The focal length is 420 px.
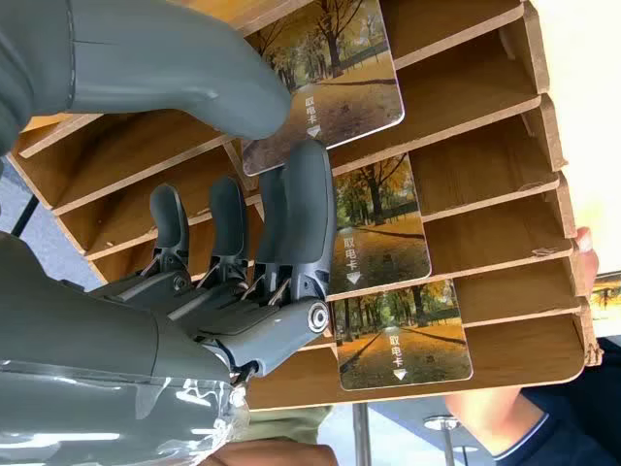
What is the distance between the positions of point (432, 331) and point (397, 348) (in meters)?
0.016

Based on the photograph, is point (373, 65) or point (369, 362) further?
point (369, 362)

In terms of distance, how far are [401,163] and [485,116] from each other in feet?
0.113

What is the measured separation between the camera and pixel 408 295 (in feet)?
0.592

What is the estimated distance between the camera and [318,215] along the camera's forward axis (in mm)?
133

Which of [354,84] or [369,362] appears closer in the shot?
[354,84]

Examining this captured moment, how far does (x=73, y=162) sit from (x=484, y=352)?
0.211m

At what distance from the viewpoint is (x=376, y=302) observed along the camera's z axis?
186mm

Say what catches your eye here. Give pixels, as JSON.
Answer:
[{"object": "wooden card rack", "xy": [473, 165]}]

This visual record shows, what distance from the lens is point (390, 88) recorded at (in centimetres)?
11.9

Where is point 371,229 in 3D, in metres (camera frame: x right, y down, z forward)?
(0.022, -0.001, 0.157)

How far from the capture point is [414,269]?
146 mm

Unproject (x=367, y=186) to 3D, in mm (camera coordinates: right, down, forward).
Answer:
(21, -17, 161)

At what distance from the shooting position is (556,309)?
159 millimetres

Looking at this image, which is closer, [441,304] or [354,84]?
[354,84]

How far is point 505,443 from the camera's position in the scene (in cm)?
55.9

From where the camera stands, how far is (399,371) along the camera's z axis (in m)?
0.175

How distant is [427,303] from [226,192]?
9.5 cm
